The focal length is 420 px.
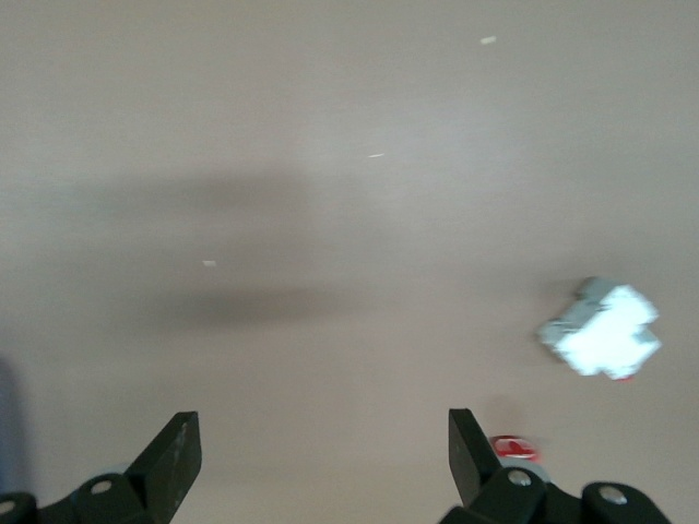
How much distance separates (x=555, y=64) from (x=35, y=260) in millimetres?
461

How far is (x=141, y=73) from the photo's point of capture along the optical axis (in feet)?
1.076

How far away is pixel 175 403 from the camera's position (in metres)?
0.381

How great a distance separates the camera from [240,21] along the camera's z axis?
325 mm

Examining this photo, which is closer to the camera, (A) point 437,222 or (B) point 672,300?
(A) point 437,222

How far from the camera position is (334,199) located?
1.164ft

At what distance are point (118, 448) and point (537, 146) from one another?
461mm

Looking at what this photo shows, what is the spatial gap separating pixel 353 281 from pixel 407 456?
0.599 ft

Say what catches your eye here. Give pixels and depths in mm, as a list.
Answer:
- red button (511, 445): 396 mm

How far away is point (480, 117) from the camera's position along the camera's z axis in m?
0.348

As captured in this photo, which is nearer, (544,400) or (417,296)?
(417,296)

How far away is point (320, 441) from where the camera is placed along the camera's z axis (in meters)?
0.396

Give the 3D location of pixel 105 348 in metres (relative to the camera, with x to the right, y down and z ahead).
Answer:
(-0.217, 0.075, 0.368)

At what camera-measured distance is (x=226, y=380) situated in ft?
1.245

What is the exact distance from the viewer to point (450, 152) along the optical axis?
0.352 m

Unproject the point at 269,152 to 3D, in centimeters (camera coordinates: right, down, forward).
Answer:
(-6.8, -9.1, 34.5)

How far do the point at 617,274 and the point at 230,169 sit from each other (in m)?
0.353
